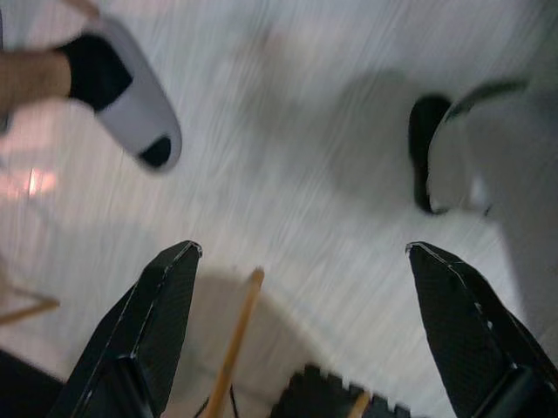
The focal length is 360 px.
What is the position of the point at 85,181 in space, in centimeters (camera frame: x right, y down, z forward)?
(-39.1, -5.2, 70.5)

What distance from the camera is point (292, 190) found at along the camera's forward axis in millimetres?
633

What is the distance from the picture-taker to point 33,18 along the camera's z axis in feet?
2.009

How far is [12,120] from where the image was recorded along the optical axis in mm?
687

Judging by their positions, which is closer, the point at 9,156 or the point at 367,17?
the point at 367,17

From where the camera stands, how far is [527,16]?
49.5 centimetres

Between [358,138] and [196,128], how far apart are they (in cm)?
28.0

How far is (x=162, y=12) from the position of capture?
568 mm

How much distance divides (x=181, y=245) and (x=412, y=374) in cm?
76.3

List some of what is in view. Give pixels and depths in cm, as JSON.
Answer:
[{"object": "white slipper", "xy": [132, 104], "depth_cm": 55.6}, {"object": "pale wood-grain floor", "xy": [288, 130], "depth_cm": 60.0}]

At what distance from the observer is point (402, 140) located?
57.8cm

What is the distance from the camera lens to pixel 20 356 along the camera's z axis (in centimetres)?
91.0

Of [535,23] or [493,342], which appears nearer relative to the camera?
[493,342]

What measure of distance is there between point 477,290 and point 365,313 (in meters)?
0.657

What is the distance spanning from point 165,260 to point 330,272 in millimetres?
605

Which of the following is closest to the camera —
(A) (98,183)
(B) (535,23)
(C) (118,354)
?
(C) (118,354)

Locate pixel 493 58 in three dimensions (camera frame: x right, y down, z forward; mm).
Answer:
(314, -221, 522)

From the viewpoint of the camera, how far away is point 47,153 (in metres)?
0.701
